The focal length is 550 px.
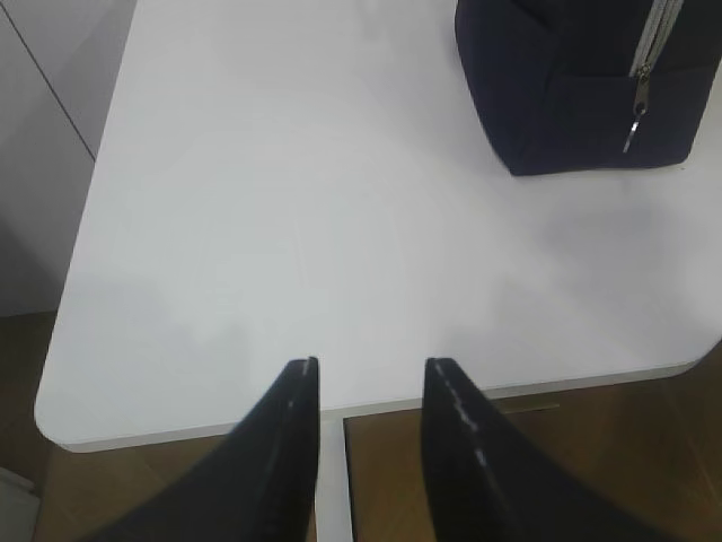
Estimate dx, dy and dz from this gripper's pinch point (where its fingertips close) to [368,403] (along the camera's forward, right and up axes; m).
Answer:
(0.211, 0.002, -0.055)

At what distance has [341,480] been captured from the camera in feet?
3.211

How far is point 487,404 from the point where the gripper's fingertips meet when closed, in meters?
0.032

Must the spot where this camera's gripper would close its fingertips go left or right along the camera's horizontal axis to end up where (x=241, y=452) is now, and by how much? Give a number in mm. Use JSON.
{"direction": "left", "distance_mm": 20}

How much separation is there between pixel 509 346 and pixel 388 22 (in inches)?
14.79

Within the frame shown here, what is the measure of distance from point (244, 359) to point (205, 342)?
3.0 cm

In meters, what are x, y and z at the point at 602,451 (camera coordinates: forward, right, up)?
(1.046, 0.452, -0.371)

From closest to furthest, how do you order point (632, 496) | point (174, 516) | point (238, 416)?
point (174, 516)
point (238, 416)
point (632, 496)

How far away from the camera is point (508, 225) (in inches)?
16.04

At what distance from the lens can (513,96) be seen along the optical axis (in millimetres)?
398

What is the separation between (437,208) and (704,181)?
20.2 centimetres

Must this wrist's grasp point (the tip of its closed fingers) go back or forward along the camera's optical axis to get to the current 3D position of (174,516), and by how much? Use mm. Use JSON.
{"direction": "back", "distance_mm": 56}

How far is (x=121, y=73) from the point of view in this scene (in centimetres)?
54.4

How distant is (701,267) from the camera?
1.236 ft

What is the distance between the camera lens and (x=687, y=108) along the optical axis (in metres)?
0.371

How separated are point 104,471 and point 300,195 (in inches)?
37.18

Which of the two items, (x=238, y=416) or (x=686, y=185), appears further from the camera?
(x=686, y=185)

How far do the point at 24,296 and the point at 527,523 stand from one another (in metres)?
1.421

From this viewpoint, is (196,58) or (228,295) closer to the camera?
(228,295)

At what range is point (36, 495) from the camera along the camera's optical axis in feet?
3.613

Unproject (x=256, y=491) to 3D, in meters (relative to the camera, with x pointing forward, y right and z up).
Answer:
(0.070, -0.013, -0.030)

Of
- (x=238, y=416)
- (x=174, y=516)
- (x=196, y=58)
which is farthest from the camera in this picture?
(x=196, y=58)

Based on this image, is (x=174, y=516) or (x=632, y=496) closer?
(x=174, y=516)

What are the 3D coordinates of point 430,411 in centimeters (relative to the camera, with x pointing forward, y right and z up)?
(10.6, 1.3, -3.0)

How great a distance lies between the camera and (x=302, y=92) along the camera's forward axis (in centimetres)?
51.3

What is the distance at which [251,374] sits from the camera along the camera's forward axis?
1.138ft

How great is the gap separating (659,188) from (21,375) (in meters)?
1.329
